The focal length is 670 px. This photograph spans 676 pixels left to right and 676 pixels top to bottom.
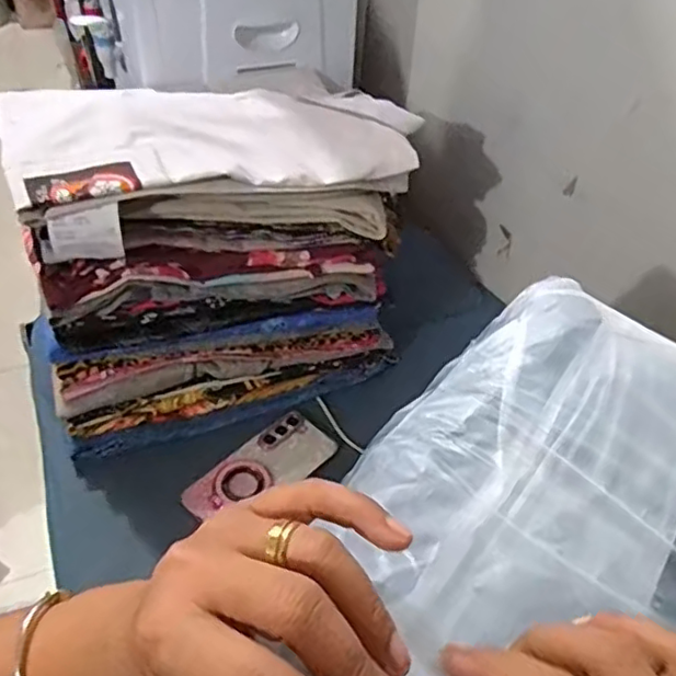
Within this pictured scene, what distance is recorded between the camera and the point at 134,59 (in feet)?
2.777

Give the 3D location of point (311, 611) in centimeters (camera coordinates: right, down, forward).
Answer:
(-0.8, 8.0, 19.6)

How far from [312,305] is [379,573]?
0.489 metres

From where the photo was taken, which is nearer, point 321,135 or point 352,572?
point 352,572

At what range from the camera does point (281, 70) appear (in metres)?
0.846

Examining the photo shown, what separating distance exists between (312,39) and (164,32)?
0.583 feet

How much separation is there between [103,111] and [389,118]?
0.934 feet

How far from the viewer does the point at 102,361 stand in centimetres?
66.7

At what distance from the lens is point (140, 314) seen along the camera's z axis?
0.657m

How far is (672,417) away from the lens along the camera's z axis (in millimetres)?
343

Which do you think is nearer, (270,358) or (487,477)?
(487,477)

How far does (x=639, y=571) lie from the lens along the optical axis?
284 mm

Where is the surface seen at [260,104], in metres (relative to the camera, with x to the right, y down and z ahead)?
(-0.082, -0.245, 0.714)

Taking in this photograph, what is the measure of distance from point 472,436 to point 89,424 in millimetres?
486

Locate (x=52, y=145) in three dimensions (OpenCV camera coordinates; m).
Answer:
(-0.255, -0.172, 0.611)

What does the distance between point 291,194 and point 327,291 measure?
0.397 feet

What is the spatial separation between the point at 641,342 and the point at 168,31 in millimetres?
654

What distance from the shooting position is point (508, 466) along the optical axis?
1.042 ft

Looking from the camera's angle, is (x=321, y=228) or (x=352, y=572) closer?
(x=352, y=572)

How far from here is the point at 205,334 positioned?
26.94 inches

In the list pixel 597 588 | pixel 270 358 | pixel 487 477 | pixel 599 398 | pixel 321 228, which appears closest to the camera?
pixel 597 588

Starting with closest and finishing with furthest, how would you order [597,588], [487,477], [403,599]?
[403,599]
[597,588]
[487,477]

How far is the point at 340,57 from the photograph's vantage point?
0.871 metres
